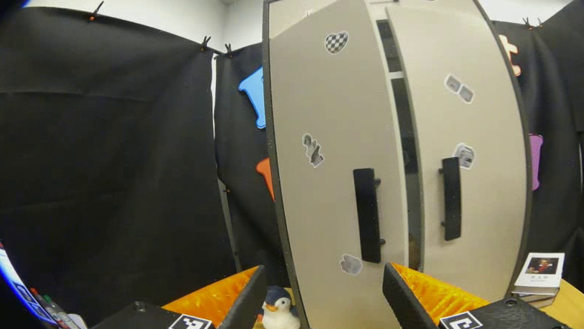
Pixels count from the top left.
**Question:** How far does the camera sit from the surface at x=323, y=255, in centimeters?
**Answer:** About 37.7 centimeters from the camera.

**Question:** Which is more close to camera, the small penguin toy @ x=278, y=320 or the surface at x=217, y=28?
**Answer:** It looks like the small penguin toy @ x=278, y=320 is nearer.

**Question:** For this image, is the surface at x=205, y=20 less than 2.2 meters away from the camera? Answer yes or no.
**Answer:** Yes.

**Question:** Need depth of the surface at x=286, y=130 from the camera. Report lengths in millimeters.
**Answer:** 424 millimeters, roughly.

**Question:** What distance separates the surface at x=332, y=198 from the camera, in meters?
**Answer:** Somewhere near 0.352 meters.

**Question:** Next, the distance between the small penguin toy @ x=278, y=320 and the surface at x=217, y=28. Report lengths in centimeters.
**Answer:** approx 215.6 centimeters

